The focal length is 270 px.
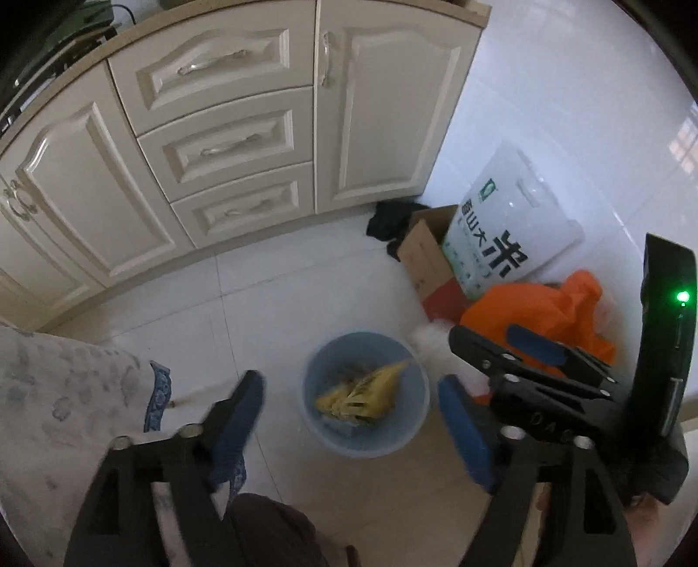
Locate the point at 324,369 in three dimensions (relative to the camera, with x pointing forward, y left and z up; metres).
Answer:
(0.610, 0.064, -0.139)

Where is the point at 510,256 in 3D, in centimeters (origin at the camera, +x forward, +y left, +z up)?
(52.4, -33.2, 10.6)

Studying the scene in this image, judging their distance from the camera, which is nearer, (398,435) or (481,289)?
(398,435)

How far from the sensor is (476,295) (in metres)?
0.643

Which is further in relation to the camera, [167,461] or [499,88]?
[499,88]

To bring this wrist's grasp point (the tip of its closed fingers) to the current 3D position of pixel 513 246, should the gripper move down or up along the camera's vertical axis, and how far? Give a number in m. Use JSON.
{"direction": "up", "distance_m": 0.160}

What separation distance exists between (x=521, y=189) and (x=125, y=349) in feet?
3.975

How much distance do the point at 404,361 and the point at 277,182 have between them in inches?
21.95

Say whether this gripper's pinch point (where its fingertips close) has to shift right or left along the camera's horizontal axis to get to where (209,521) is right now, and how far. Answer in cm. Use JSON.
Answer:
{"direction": "left", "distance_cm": 3.2}

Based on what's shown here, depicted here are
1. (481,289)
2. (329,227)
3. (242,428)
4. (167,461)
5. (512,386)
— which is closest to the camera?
(167,461)

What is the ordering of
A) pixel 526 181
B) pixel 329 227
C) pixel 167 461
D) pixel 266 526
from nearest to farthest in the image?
pixel 167 461, pixel 266 526, pixel 526 181, pixel 329 227

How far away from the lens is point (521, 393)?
10.7cm

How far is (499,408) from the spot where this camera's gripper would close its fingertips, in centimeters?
7.2

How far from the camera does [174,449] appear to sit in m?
0.063

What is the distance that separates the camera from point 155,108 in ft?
1.123

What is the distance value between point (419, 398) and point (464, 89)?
2.563ft

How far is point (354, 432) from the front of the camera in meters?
0.637

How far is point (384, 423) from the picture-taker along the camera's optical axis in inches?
25.02

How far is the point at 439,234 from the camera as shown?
762mm

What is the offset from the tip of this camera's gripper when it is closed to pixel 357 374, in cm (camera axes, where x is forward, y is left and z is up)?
(56.7, -0.9, -13.8)

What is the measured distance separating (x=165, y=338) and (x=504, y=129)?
1122 millimetres

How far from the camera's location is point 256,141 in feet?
1.781

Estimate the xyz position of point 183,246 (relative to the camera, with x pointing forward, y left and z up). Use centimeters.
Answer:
(74.1, 52.4, 18.6)

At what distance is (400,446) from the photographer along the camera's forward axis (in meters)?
0.453

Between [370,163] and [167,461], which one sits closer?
[167,461]

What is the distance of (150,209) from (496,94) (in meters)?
0.908

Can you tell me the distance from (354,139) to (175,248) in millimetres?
616
